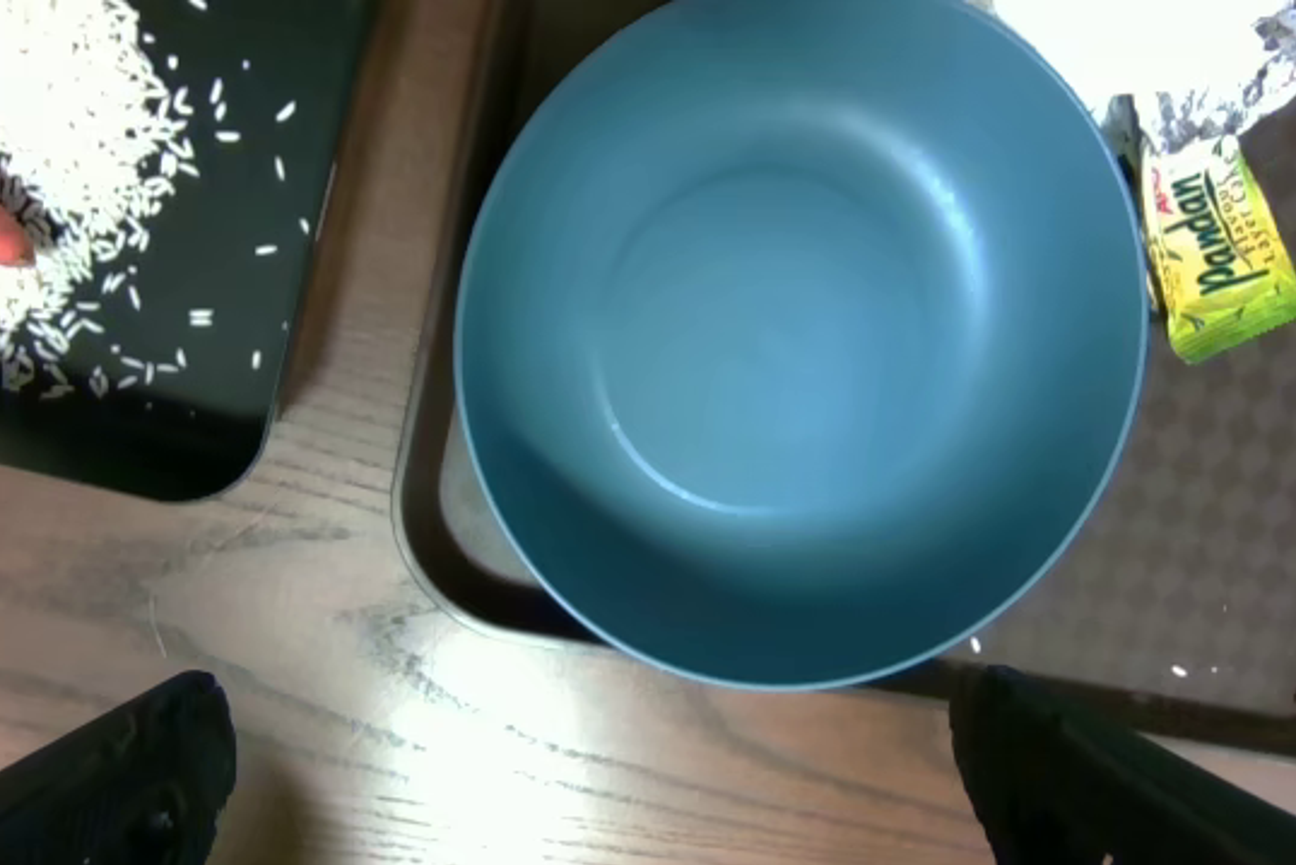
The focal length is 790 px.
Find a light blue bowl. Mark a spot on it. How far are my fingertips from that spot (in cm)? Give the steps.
Where the fingertips would meet: at (580, 712), depth ≈ 9.5 cm
Light blue bowl: at (800, 345), depth ≈ 27.0 cm
Ahead = object depth − fingertip depth = 27.0 − 9.5 = 17.5 cm
Right of the fingertips ≈ 7.4 cm
Down from the fingertips ≈ -6.5 cm
Distance = √(ahead² + right² + down²) = √(17.5² + 7.4² + (-6.5)²) = 20.1 cm
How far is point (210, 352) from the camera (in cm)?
24.9
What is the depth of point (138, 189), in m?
0.237
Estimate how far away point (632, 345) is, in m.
0.264
